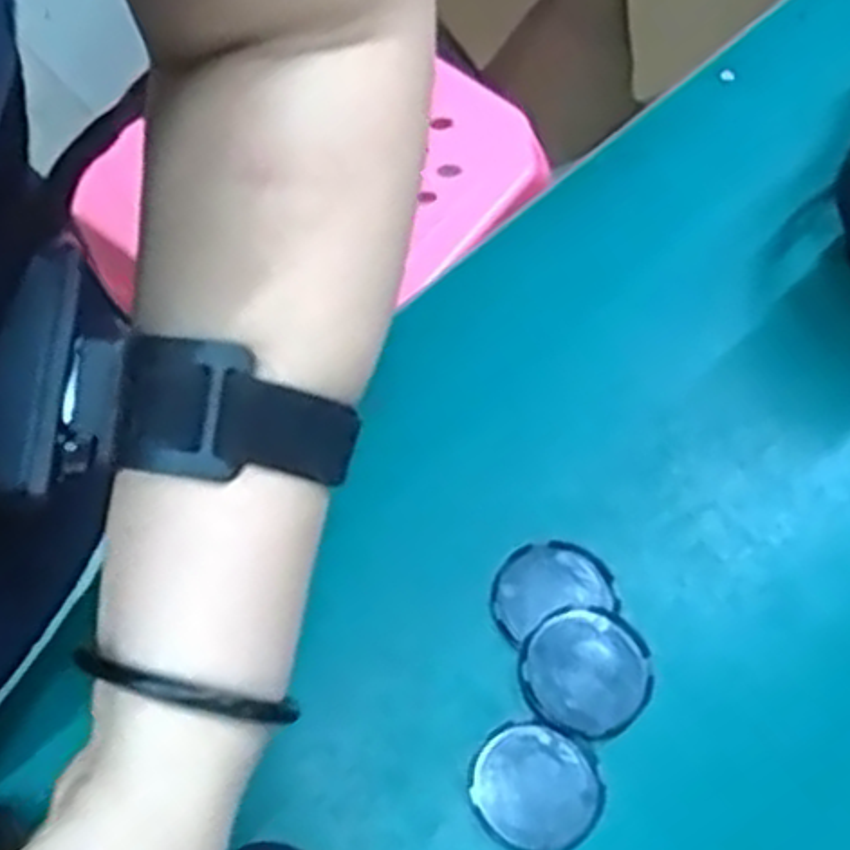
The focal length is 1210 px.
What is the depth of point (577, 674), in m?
0.481
